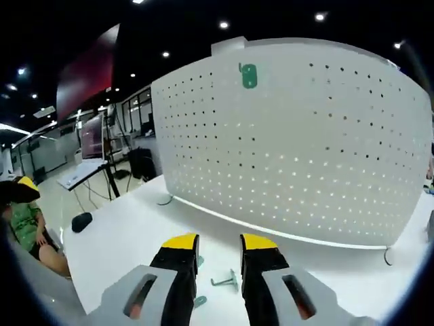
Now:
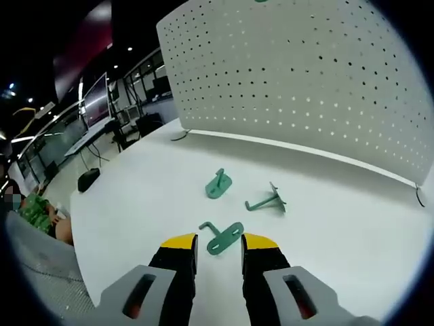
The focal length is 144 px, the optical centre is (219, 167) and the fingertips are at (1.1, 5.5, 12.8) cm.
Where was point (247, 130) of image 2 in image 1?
[229, 209]
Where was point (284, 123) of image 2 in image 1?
[265, 205]
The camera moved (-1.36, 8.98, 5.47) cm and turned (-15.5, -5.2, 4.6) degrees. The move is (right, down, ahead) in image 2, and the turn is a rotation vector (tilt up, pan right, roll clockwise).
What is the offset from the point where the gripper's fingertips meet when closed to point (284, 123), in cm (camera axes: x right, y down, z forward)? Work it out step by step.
Match in image 1: (265, 205)
Lens distortion: too large to triangulate
Estimated depth ≈ 24.0 cm
Right of the camera ≈ 12.2 cm
Down from the camera ≈ -8.3 cm
Offset = (right, down, depth) − fingertips = (12.2, -8.3, 24.0) − (1.1, 5.5, 12.8) = (11.1, -13.8, 11.2) cm
Between the fingers? no
